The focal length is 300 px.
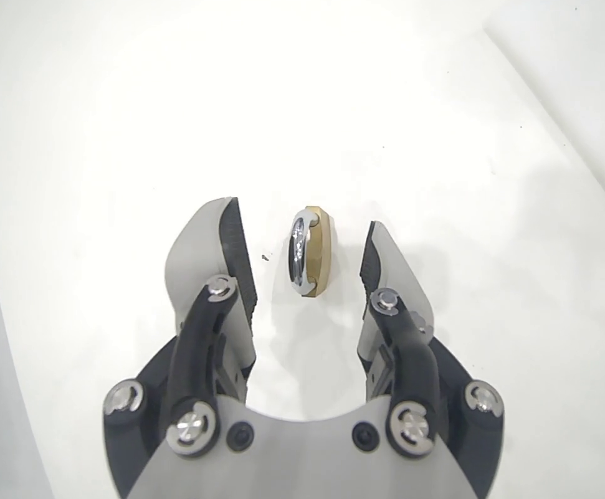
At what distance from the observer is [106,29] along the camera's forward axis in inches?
8.43

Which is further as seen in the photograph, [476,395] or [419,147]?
[419,147]

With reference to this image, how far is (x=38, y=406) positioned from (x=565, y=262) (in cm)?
37.0

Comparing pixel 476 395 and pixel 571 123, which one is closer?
pixel 476 395

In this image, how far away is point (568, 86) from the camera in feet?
0.477

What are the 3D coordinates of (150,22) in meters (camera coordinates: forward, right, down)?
(0.205, -0.113, -0.168)

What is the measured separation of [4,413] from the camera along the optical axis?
23.8 cm

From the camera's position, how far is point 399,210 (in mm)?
168

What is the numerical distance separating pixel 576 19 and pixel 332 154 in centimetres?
15.8

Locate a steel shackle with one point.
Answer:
(313, 258)

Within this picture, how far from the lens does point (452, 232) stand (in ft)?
0.529

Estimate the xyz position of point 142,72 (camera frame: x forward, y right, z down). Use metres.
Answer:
(0.206, -0.117, -0.128)

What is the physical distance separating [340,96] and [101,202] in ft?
0.601

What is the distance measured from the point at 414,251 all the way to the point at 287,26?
0.164 m

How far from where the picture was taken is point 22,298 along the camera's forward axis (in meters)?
0.231

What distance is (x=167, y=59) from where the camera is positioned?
20.2 centimetres

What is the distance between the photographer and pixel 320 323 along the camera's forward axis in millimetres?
178

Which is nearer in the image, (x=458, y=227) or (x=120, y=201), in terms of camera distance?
(x=458, y=227)

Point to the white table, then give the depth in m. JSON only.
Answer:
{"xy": [359, 58], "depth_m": 0.172}
